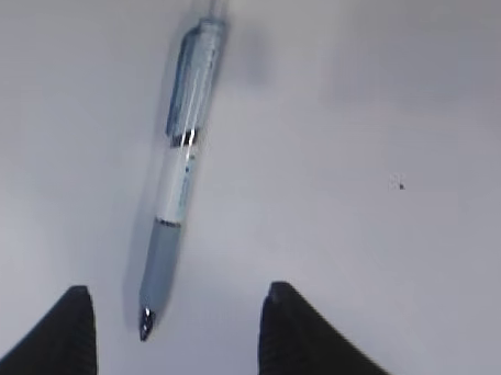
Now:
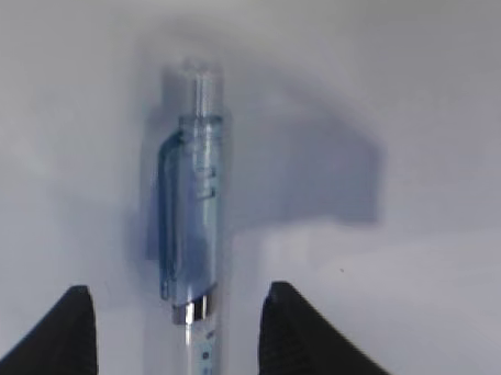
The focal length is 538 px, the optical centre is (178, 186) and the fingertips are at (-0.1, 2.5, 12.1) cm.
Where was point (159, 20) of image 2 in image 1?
out of view
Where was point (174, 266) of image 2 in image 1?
[177, 114]
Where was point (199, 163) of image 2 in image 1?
[207, 46]
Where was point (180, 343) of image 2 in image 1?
[172, 159]
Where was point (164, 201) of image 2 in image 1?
[180, 68]
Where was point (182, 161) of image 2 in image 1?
[197, 43]
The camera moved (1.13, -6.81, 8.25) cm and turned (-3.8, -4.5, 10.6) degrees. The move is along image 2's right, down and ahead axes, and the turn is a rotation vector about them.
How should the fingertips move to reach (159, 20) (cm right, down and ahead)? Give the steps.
Match in image 1: out of view, so can't triangulate
Depth ~ 13.1 cm
Right of the camera = (x - centre x) * depth / focal length = (159 - 178) * 13.1 / 538 = -0.5 cm
Down from the camera = (y - centre y) * depth / focal length = (20 - 186) * 13.1 / 538 = -4.0 cm
Offset = (right, down, depth) - fingertips = (-0.5, -4.0, 13.1) - (-0.1, 2.5, 12.1) = (-0.4, -6.5, 1.0) cm
Between the fingers? no
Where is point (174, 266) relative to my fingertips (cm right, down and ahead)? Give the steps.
Match in image 1: (177, 114)
Lens distortion: small
Without the rotation = (177, 114) rotated by (3.8, 4.5, -10.6) degrees = (203, 75)
Disparity in y = 75 - 266 = -191 px
Pixels from centre = 75 - 186 = -111 px
Depth = (focal length * move down - pixels from centre * move ahead) / disparity = (538 * (-6.81) - (-111) * 8.25) / (-191) = (-3663.78 - (-915.75)) / (-191) = -2748.03 / (-191) = 14.4 cm
Right of the camera = (x - centre x) * depth / focal length = (174 - 178) * 14.4 / 538 = -0.1 cm
Down from the camera = (y - centre y) * depth / focal length = (266 - 186) * 14.4 / 538 = 2.1 cm
Offset = (right, down, depth) - fingertips = (-0.1, 2.1, 14.4) - (-0.1, 2.5, 12.1) = (0.0, -0.4, 2.3) cm
Between the fingers? no
